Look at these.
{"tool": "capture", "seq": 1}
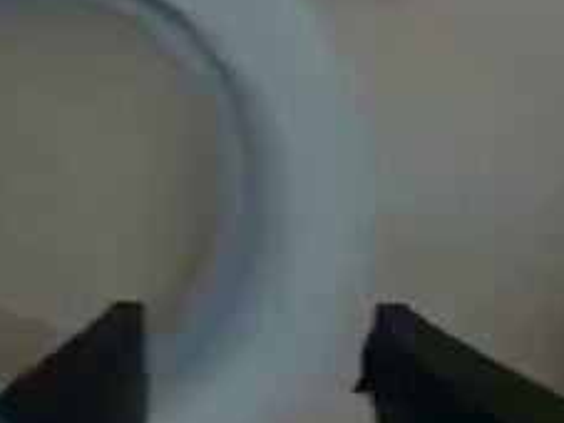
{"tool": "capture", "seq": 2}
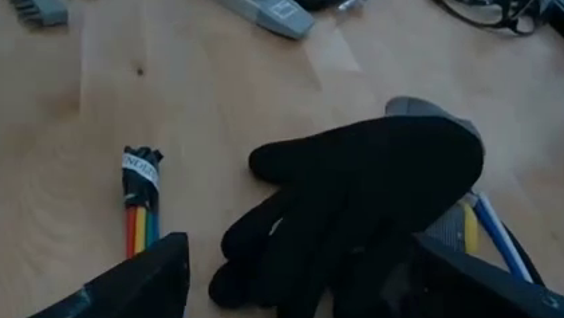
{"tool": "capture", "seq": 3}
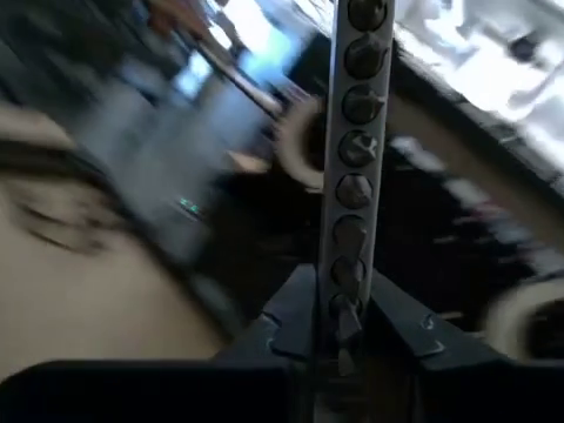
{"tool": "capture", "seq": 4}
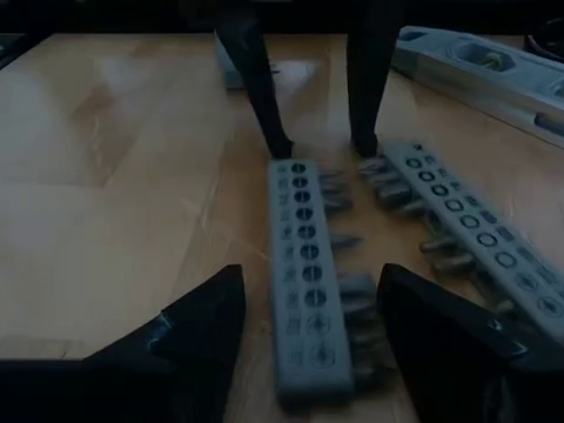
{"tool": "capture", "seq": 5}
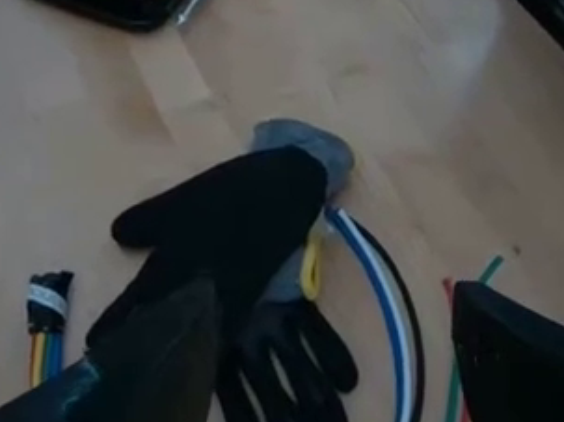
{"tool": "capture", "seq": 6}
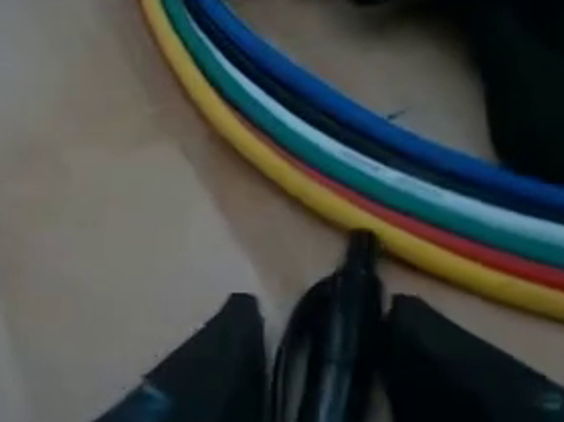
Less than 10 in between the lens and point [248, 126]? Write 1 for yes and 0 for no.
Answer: 1
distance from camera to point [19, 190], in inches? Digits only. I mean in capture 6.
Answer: 4.4
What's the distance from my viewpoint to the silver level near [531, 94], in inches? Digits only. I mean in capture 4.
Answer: 6.4
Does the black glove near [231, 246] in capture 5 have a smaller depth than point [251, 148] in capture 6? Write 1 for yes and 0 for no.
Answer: 0
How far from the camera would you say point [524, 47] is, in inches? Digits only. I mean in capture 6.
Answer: 4.9
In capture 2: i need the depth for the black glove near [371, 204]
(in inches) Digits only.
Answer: 8.8
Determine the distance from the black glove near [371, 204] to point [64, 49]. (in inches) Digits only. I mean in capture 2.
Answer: 8.9
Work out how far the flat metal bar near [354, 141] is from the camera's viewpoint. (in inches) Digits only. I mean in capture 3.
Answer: 3.0
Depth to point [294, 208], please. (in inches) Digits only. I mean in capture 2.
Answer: 8.5
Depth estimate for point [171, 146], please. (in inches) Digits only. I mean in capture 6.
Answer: 4.8
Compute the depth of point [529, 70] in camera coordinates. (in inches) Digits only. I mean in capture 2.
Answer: 17.9
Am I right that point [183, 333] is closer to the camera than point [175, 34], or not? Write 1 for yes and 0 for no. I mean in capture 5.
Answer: 1
